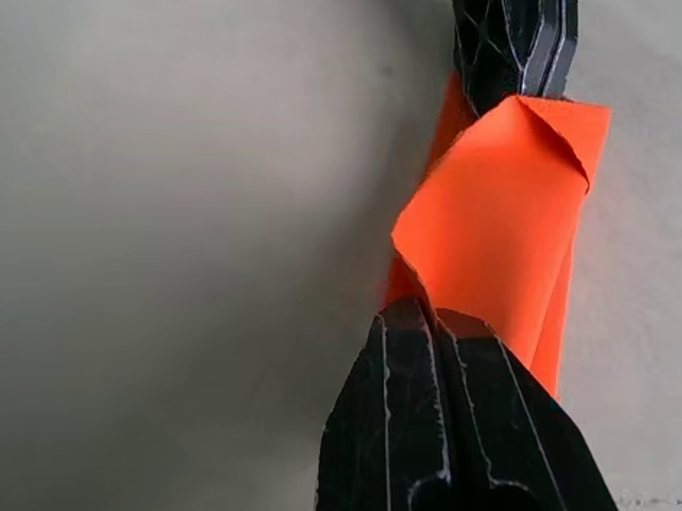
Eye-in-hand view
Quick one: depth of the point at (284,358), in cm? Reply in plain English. The point at (284,358) has a depth from the camera of 10.7 centimetres.
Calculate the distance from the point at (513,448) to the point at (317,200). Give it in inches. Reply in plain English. The vector from the point at (513,448) to the point at (317,200) has a length of 3.0 inches.
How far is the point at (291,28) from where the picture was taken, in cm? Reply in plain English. The point at (291,28) is at a depth of 14.3 centimetres.
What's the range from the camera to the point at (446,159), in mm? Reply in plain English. The camera sees the point at (446,159) at a depth of 119 millimetres.
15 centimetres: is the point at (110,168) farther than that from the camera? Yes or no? no
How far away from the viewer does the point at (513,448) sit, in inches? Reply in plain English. The point at (513,448) has a depth from the camera of 2.4 inches.
